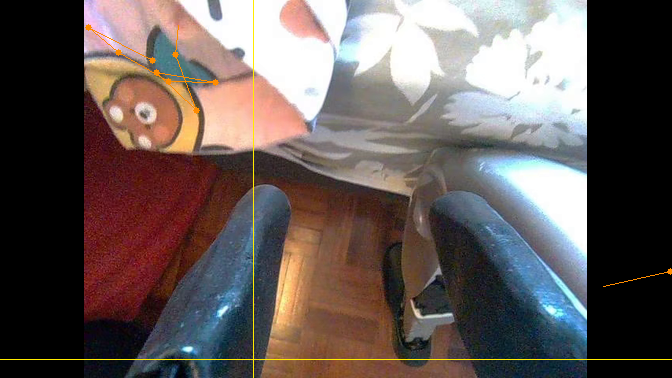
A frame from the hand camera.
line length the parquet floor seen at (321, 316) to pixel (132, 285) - 32 cm.
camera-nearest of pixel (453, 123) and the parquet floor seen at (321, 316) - Pixel (453, 123).
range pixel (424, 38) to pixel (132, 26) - 16 cm.
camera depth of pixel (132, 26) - 16 cm.
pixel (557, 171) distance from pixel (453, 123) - 7 cm.
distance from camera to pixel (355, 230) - 59 cm.
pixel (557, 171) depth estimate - 17 cm.
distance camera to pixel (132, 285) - 51 cm.
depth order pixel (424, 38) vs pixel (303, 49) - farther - Pixel (424, 38).
